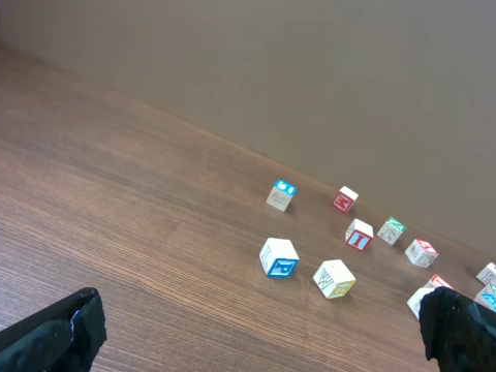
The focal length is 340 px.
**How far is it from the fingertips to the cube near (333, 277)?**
28.8 cm.

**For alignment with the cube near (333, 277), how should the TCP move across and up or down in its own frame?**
7.0 cm right, 17.8 cm down.

